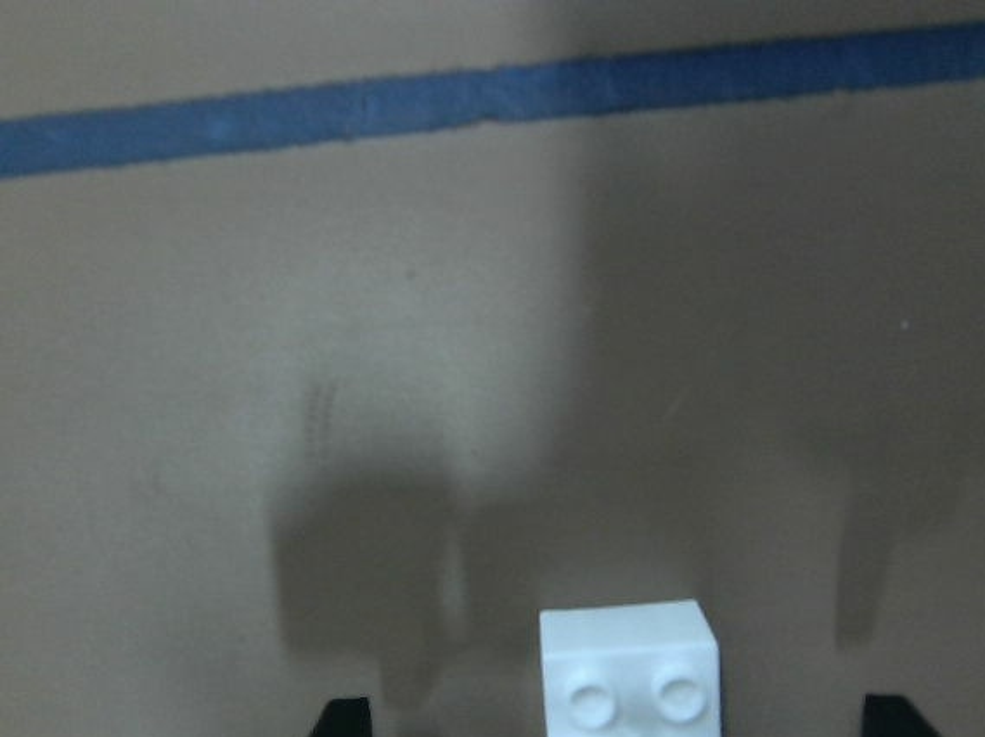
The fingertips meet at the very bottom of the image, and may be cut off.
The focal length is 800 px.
Depth estimate for the block at (627, 691), please. Use m. Roughly is fine.
Answer:
0.15 meters.
